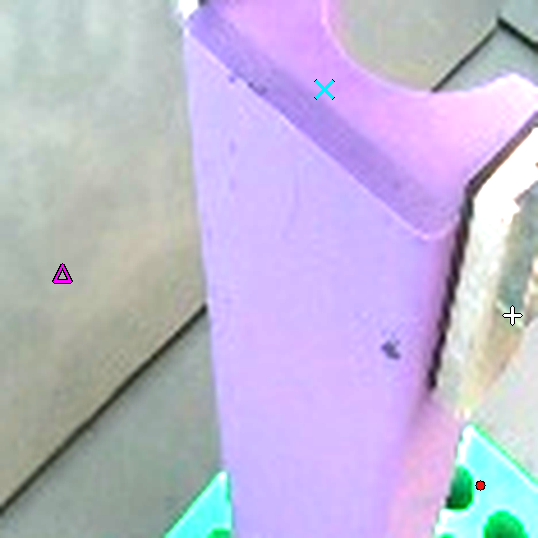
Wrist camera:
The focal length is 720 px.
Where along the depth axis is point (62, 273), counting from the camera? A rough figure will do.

It's roughly 432 millimetres from the lens.

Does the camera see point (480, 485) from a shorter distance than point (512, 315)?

No.

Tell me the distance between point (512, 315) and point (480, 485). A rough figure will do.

Roughly 258 millimetres.

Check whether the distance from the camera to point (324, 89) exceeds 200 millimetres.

No.

